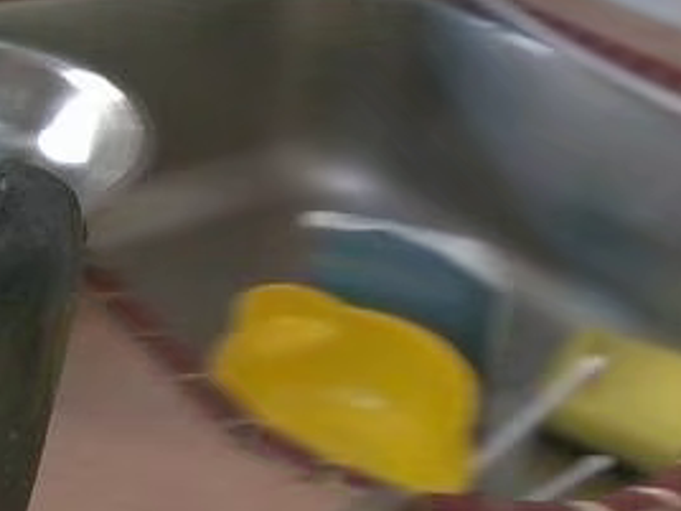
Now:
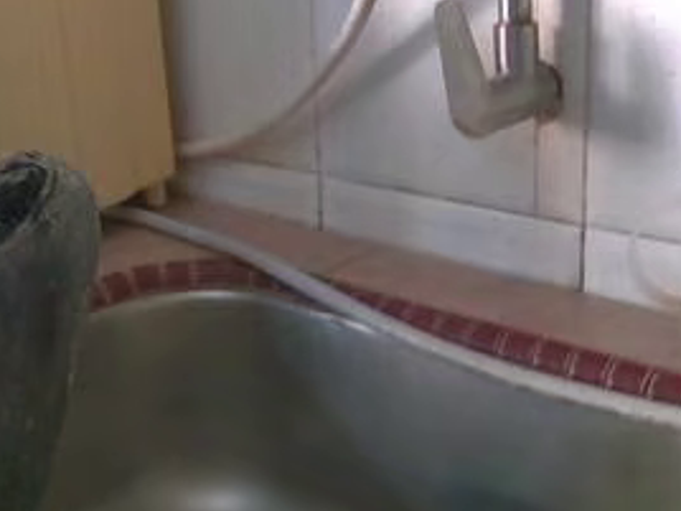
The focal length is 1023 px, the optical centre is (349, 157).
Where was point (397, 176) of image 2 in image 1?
out of view
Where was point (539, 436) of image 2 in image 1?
[677, 164]
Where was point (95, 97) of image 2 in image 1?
out of view
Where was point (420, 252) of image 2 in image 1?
out of view
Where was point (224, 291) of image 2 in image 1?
out of view
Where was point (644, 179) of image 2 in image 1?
out of view
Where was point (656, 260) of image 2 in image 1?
out of view
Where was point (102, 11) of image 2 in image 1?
out of view
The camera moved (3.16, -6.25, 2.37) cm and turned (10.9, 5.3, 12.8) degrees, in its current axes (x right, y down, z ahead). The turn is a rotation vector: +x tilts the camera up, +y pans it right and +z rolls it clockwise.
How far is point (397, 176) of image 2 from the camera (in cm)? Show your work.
Match in image 1: out of view, so can't triangulate
Depth by eye ~ 61.8 cm
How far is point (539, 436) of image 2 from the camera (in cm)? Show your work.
Match in image 1: (677, 164)
Lens distortion: small
Corrected for the turn = (677, 164) rotated by (-10.9, -5.3, -12.8) degrees = (594, 295)
Shift in y = 295 - 436 = -141 px
Pixels from centre = 295 - 157 = 138 px
Depth = (focal length * move down - pixels from centre * move ahead) / shift = (1023 * (-6.25) - 138 * 2.37) / (-141) = (-6393.75 - 327.06) / (-141) = -6720.81 / (-141) = 47.7 cm
